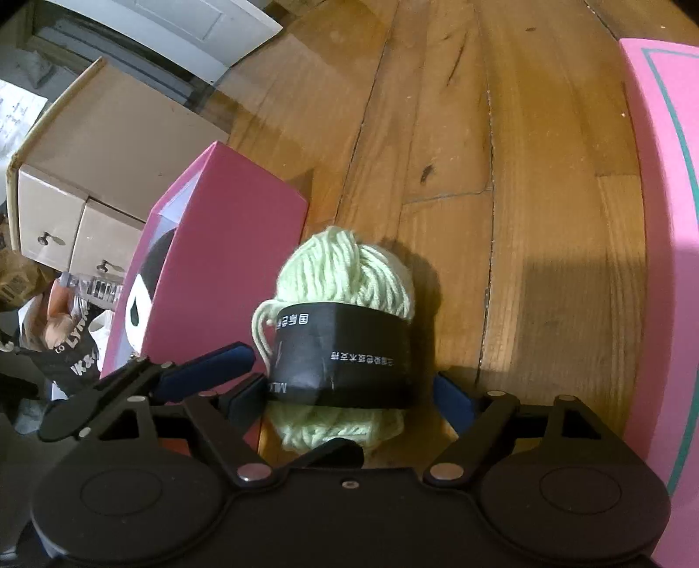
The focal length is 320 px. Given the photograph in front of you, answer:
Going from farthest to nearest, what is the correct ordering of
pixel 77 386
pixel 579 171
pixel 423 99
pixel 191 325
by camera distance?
pixel 77 386 > pixel 423 99 > pixel 191 325 > pixel 579 171

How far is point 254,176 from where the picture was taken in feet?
0.855

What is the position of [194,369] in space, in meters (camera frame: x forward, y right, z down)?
(0.153, -0.080, 0.034)

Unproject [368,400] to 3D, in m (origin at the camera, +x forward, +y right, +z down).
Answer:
(0.115, 0.007, 0.035)

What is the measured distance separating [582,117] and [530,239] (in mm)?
110

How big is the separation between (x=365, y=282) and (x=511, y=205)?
0.374ft

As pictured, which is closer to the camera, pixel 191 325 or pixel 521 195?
pixel 521 195

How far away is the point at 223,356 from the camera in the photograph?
0.528 feet

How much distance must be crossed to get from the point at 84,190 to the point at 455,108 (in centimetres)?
52.8

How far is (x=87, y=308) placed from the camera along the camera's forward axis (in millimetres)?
659

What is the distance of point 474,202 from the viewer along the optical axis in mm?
194

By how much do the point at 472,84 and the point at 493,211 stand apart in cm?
14.8

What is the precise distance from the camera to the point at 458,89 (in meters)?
0.235

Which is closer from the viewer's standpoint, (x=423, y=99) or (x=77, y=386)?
(x=423, y=99)

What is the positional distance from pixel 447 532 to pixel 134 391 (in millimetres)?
152

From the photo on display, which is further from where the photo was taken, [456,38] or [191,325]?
[456,38]

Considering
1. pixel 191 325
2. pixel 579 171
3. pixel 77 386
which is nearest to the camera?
pixel 579 171

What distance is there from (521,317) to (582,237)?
58 millimetres

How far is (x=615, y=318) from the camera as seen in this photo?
11.9 cm

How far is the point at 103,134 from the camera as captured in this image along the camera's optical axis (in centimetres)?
39.3

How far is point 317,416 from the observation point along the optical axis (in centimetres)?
11.9

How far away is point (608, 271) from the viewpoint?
12.7 cm

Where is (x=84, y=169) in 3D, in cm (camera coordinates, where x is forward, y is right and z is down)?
(36.4, -43.1, -22.2)
